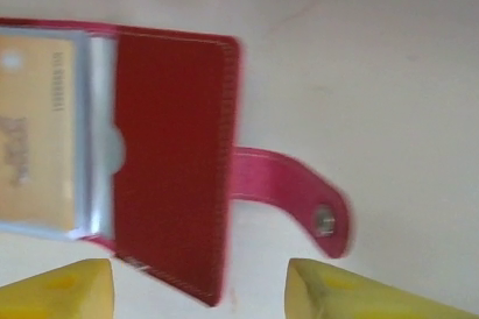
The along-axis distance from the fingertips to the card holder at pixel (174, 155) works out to 9 cm.
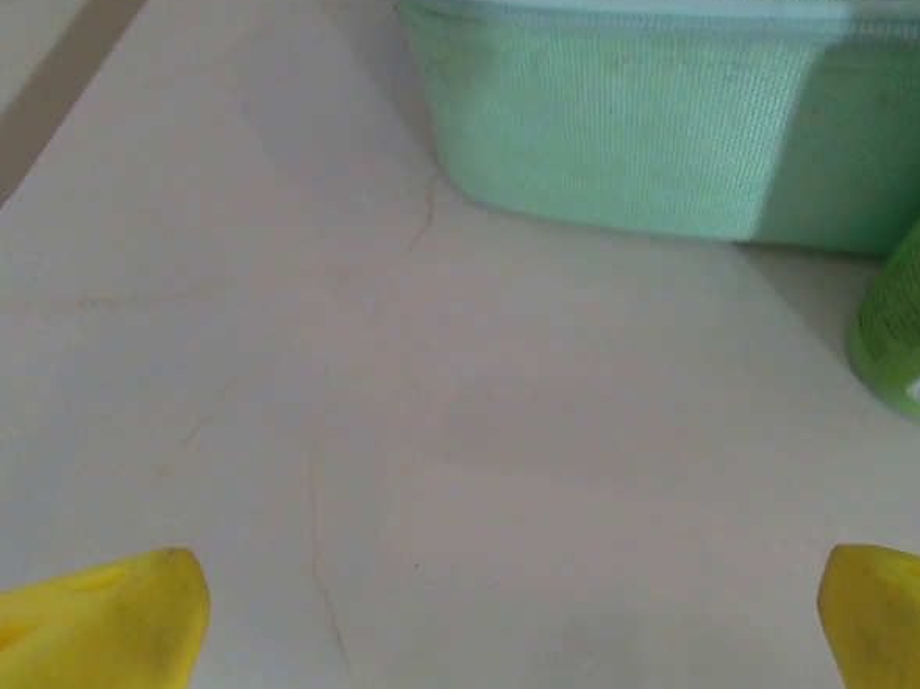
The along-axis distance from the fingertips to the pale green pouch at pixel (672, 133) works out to 10 cm.
